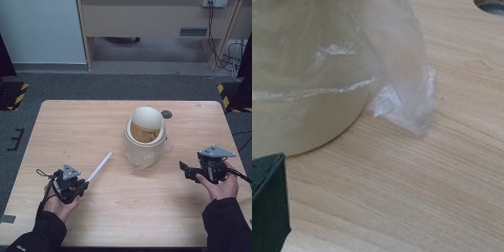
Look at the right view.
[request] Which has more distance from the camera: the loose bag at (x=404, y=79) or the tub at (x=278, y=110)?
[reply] loose bag
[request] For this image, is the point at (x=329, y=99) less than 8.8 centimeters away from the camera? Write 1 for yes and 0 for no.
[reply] 0
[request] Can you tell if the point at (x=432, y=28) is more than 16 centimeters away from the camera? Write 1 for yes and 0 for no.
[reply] 1
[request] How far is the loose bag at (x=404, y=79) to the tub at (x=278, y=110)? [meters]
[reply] 0.078
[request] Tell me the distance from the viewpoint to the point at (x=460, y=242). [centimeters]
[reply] 18.2
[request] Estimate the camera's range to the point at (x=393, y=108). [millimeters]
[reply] 239
